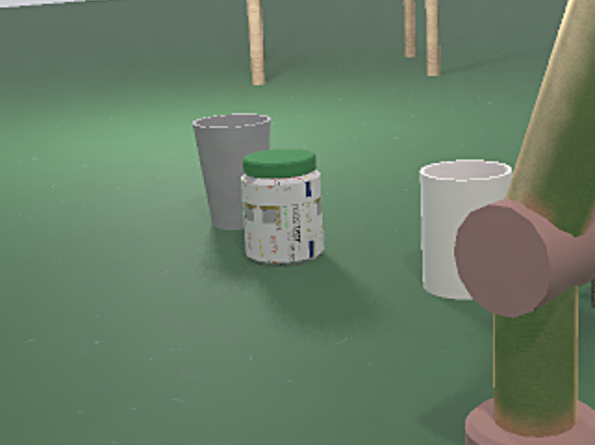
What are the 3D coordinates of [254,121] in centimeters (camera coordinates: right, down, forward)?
(-4.7, -11.2, 118.4)

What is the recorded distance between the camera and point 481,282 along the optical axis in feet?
1.826

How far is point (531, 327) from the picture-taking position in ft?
1.821

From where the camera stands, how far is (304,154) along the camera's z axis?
101.8 cm

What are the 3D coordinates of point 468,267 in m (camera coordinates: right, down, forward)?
(0.091, 0.024, 0.560)

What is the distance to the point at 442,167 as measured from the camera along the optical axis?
93.7 cm

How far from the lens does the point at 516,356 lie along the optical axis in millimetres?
563

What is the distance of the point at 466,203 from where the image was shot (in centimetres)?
87.2

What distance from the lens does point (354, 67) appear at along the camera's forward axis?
2.495m

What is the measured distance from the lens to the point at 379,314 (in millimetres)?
873

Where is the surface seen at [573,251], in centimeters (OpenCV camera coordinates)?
(14.2, 1.5, 53.8)

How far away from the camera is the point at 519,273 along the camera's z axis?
1.762 ft
